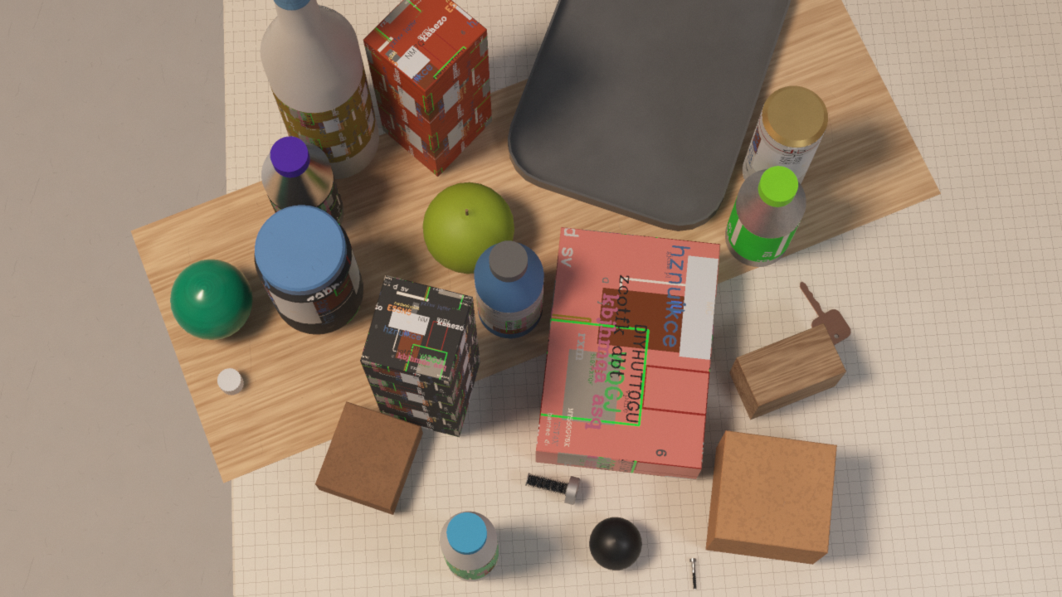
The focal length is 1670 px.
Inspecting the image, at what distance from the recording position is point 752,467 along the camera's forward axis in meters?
1.31

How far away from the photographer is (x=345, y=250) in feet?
4.29

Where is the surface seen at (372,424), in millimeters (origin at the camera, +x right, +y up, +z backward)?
(-130, -103, -1364)

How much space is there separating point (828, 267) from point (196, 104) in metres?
1.30

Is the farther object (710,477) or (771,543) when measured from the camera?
(710,477)

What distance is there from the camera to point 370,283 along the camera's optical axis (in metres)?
1.43

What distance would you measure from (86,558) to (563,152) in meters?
1.15

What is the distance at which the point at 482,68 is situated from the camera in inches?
53.02

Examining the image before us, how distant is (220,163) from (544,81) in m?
1.07

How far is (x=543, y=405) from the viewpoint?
4.417ft

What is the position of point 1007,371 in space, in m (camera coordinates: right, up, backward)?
(0.403, -0.061, -1.408)

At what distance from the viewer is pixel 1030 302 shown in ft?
4.67

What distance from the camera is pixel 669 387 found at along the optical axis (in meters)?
1.35

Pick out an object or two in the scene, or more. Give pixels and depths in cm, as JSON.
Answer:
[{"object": "ball", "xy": [211, 299], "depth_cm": 135.5}]

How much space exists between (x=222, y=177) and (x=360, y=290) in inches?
43.00

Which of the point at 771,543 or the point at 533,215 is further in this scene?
the point at 533,215

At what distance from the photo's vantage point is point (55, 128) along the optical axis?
2.45 m

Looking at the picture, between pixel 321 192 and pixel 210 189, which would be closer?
pixel 321 192
